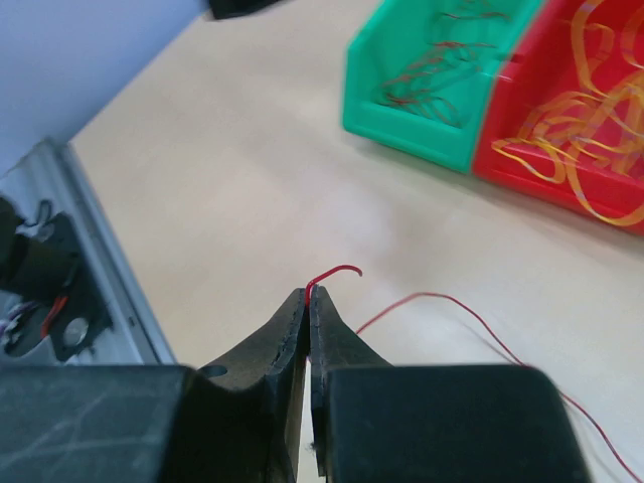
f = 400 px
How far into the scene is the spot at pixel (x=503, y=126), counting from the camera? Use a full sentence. The photo places the spot at pixel (x=503, y=126) at a depth of 260 mm.
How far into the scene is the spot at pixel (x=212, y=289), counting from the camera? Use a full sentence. The photo places the spot at pixel (x=212, y=289) at a depth of 365 mm.
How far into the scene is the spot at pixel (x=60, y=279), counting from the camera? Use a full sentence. The photo places the spot at pixel (x=60, y=279) at a depth of 423 mm.
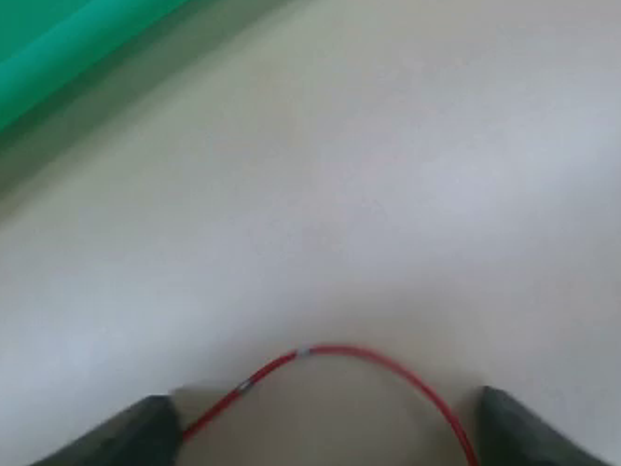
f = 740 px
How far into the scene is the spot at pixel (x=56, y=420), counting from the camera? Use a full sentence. The photo places the spot at pixel (x=56, y=420) at a depth of 152 mm.
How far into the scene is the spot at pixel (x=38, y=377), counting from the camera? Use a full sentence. The photo places the spot at pixel (x=38, y=377) at a depth of 152 mm.
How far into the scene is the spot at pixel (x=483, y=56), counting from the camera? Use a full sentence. The photo places the spot at pixel (x=483, y=56) at a depth of 148 mm.
